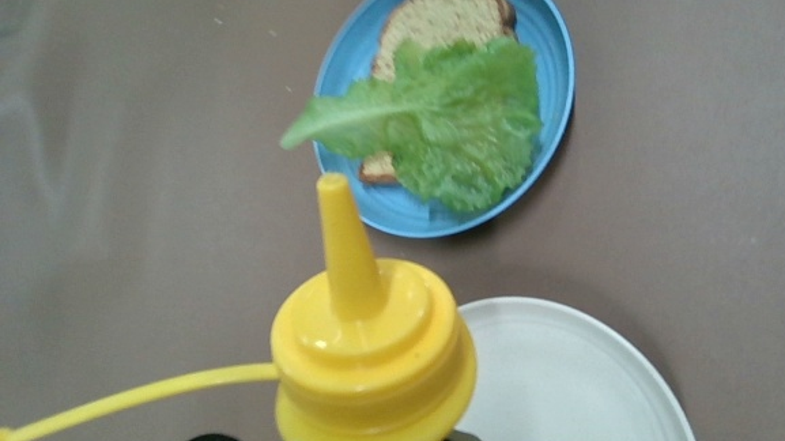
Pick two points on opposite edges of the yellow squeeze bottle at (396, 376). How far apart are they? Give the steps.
True size ~ 4.3 cm
Edge pixels: (271, 337), (469, 400)
Size in pixels = sqrt((469 - 271)**2 + (400 - 337)**2) = 208 px
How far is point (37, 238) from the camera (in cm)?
57.7
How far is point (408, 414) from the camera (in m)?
0.102
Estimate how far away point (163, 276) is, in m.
0.484
